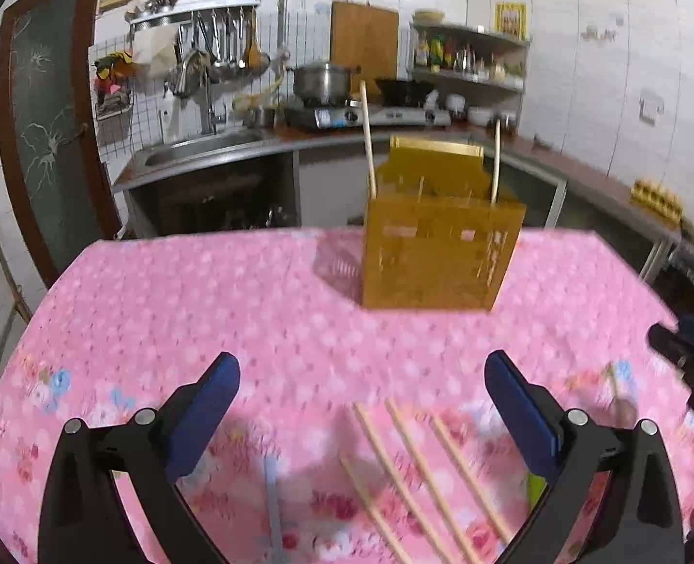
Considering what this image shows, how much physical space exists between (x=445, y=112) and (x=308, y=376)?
4.597 ft

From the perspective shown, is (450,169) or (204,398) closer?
(204,398)

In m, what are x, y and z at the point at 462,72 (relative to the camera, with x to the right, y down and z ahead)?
(0.645, -1.183, 1.293)

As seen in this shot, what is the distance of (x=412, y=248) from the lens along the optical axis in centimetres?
26.9

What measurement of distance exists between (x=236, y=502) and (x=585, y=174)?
1.533 meters

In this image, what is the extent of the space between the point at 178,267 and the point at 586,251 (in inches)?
26.76

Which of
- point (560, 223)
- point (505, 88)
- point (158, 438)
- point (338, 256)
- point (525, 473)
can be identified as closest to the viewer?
point (158, 438)

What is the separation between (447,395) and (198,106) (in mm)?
1455

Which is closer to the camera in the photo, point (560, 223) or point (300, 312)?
point (300, 312)

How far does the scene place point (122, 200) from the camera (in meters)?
1.136

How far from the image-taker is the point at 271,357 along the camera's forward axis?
26.4 centimetres

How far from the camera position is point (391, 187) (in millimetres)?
307

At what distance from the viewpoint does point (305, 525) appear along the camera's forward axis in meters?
0.150

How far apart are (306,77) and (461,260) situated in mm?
1096

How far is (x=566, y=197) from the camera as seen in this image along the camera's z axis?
0.955m

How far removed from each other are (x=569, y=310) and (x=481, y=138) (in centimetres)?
120.4

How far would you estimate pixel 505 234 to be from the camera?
0.840ft

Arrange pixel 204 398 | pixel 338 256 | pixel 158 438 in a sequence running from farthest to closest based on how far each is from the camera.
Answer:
pixel 338 256 > pixel 204 398 > pixel 158 438

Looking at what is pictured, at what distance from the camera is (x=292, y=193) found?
1.036m

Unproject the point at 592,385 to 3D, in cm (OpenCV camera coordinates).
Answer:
(25.5, 11.2, 22.1)

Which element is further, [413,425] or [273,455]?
[413,425]

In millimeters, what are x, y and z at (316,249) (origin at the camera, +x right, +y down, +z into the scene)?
(-41, -44, 403)

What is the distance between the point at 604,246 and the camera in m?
0.440
